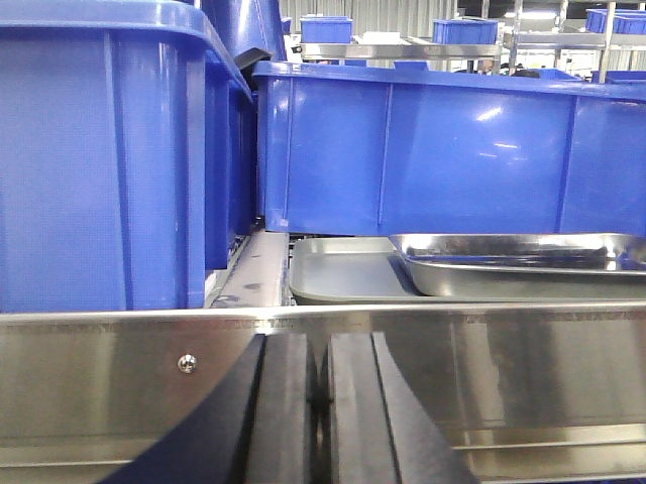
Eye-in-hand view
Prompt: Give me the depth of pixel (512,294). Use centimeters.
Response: 32.8 cm.

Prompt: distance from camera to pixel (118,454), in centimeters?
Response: 24.0 cm.

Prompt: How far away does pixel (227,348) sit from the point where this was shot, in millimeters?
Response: 242 mm.

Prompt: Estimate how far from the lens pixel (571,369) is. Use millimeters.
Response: 262 mm.

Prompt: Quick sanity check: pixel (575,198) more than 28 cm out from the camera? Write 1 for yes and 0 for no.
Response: 1

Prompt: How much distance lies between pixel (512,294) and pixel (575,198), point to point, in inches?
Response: 10.9 in.

